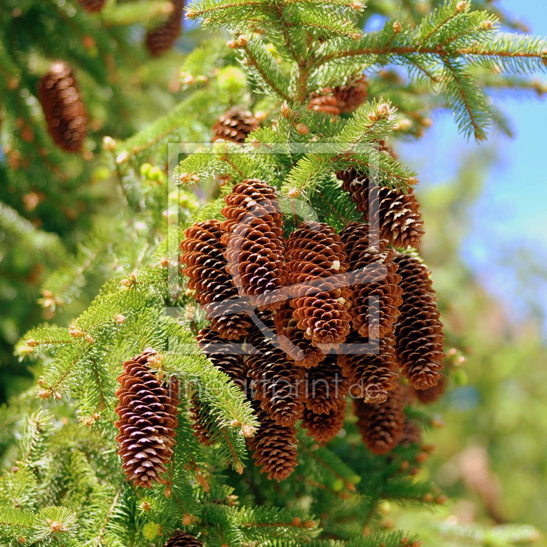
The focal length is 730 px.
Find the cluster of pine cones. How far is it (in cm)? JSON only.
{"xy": [317, 317], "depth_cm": 57.8}
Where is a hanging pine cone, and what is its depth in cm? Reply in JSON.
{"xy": [145, 420], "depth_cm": 58.9}
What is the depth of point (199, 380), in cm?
60.7
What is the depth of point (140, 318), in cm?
65.3
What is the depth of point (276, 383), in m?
0.605
